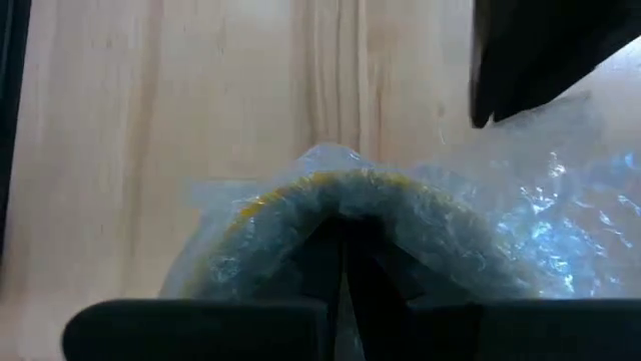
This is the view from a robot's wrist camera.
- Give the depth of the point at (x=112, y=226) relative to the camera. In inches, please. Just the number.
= 5.1
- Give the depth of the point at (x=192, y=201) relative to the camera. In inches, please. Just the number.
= 5.2
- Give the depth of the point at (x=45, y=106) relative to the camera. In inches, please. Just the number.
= 5.1
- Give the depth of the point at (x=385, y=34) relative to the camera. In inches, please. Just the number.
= 5.5
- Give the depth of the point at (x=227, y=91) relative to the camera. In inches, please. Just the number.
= 5.3
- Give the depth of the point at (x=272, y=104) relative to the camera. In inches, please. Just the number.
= 5.4
